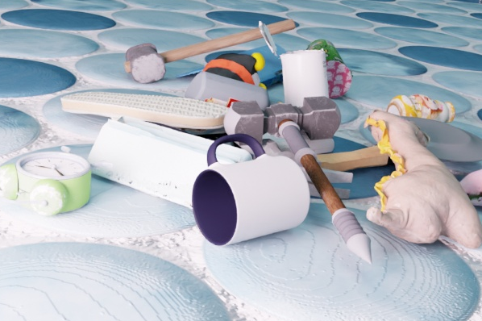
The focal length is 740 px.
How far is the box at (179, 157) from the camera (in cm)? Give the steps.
Opposite edges: (108, 120), (252, 158)
Real span across the line of sight ≈ 17.4 cm
Span in the image = √((252 - 108)² + (158 - 120)²) = 149 px
Distance = focal length · real span / span in the image = 740 · 17.4 / 149 = 86.4 cm
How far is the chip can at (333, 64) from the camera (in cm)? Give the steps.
Opposite edges: (318, 39), (344, 95)
Real span across the line of sight ≈ 12.1 cm
Span in the image = √((344 - 318)² + (95 - 39)²) = 62 px
Distance = focal length · real span / span in the image = 740 · 12.1 / 62 = 144.4 cm
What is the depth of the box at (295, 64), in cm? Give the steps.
Opposite edges: (272, 24), (302, 106)
Real span across the line of sight ≈ 14.8 cm
Span in the image = √((302 - 272)² + (106 - 24)²) = 87 px
Distance = focal length · real span / span in the image = 740 · 14.8 / 87 = 125.9 cm
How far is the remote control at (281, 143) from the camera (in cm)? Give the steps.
Opposite edges: (259, 141), (334, 146)
Real span across the line of sight ≈ 10.7 cm
Span in the image = √((334 - 259)² + (146 - 141)²) = 75 px
Distance = focal length · real span / span in the image = 740 · 10.7 / 75 = 105.6 cm
